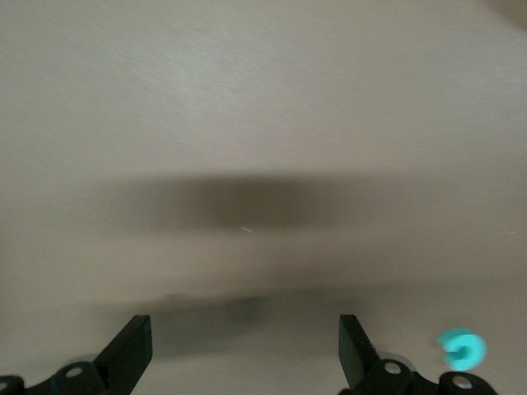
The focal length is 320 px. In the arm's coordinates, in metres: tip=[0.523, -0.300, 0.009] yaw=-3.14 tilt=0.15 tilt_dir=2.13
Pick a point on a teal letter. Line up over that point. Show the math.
Teal letter: at (461, 350)
Going straight down, the gripper lands at: (245, 303)
Offset right in the image ≈ 0.131 m
Offset up in the image ≈ -0.038 m
Image right, in the arm's axes = (cos(yaw), sin(yaw)) = (cos(-3.14), sin(-3.14)) = (-1.000, -0.002)
Image up, in the arm's axes = (-sin(yaw), cos(yaw)) = (0.002, -1.000)
Move = offset right · image right + offset up · image up = 0.131 · (-1.000, -0.002) + (-0.038) · (0.002, -1.000) = (-0.131, 0.038) m
New position = tip + move = (0.523, -0.300) + (-0.131, 0.038) = (0.392, -0.262) m
Distance to move = √((-0.131)² + 0.038²) = 0.136 m
Lined up before moving (within 0.02 m)? 0.136 ≥ 0.02, so no
